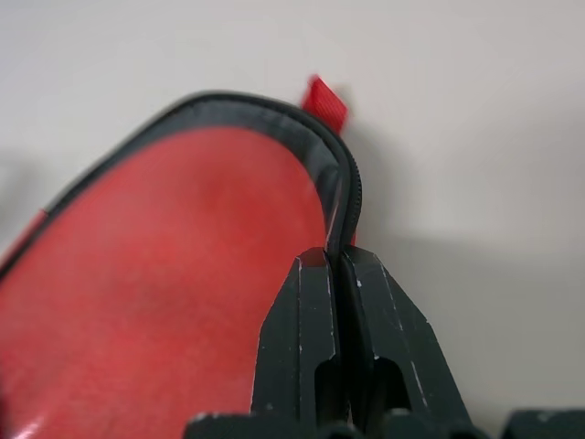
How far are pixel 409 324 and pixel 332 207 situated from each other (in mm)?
44

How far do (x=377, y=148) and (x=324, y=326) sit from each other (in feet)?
0.323

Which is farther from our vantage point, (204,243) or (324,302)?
(204,243)

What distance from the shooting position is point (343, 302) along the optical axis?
7.9cm

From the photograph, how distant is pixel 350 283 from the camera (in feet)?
0.247

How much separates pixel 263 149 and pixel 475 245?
0.259ft

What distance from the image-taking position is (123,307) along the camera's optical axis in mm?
138

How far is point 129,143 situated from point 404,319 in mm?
172

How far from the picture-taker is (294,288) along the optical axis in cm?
7.3

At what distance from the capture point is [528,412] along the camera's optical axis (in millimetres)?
50

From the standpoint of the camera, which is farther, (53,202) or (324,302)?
(53,202)

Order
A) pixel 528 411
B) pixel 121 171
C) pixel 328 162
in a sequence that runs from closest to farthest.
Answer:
pixel 528 411 → pixel 328 162 → pixel 121 171

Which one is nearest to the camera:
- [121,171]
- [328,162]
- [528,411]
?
[528,411]

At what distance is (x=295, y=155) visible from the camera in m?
0.123

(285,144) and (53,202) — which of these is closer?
(285,144)

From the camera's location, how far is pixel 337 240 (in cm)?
8.9

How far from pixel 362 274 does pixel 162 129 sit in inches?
5.56

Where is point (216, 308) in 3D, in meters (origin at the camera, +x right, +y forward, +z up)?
(-0.023, 0.117, -0.029)

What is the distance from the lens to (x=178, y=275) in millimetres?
132

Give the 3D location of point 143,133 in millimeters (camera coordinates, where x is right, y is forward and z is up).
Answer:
(-75, 186, 44)

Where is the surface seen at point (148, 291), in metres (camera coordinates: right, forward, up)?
(-0.052, 0.135, -0.027)

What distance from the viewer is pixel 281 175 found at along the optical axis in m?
0.124
